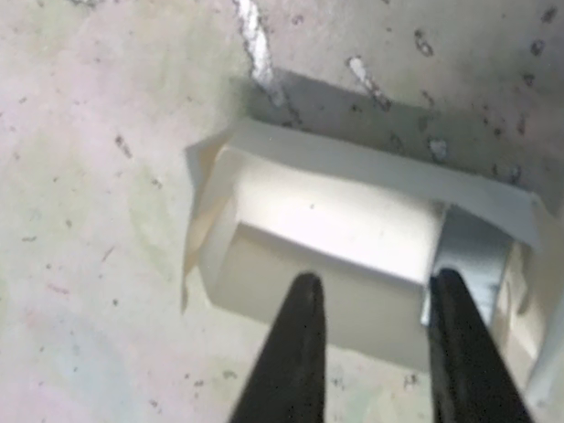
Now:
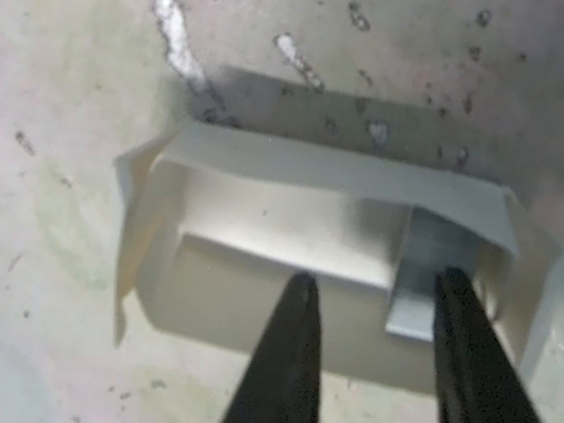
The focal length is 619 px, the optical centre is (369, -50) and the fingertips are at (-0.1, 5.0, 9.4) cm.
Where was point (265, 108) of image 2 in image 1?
[336, 123]
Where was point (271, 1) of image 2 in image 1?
[344, 27]
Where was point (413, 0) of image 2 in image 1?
[472, 29]
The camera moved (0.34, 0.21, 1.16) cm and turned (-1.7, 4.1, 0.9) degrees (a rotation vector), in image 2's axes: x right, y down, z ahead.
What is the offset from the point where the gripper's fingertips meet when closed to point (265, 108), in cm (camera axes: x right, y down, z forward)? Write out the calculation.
In image 1: (336, 123)
Lens distortion: small
Without the rotation = (336, 123) rotated by (1.7, -4.1, -0.9) degrees = (294, 105)
Shift in x = 294 − 265 = 29 px
Pixels from centre = 294 − 369 = -75 px
Depth = (focal length × move right − pixels from centre × move ahead) / shift = (619 × 0.34 − (-75) × 1.16) / 29 = (210.46 − (-87)) / 29 = 297.46 / 29 = 10.3 cm
Right of the camera ≈ -1.7 cm
Down from the camera ≈ 2.4 cm
Offset = (right, down, depth) − fingertips = (-1.7, 2.4, 10.3) − (-0.1, 5.0, 9.4) = (-1.6, -2.6, 0.9) cm
Between the fingers? no
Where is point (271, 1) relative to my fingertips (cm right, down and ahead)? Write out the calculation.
In image 1: (344, 27)
Lens distortion: small
Without the rotation = (344, 27) rotated by (1.7, -4.1, -0.9) degrees = (301, 10)
Shift in x = 301 − 271 = 30 px
Pixels from centre = 301 − 369 = -68 px
Depth = (focal length × move right − pixels from centre × move ahead) / shift = (619 × 0.34 − (-68) × 1.16) / 30 = (210.46 − (-78.88)) / 30 = 289.34 / 30 = 9.6 cm
Right of the camera = (x − centre x) × depth / focal length = (271 − 369) × 9.6 / 619 = -1.5 cm
Down from the camera = (y − centre y) × depth / focal length = (1 − (-50)) × 9.6 / 619 = 0.8 cm
Offset = (right, down, depth) − fingertips = (-1.5, 0.8, 9.6) − (-0.1, 5.0, 9.4) = (-1.4, -4.2, 0.2) cm
Between the fingers? no
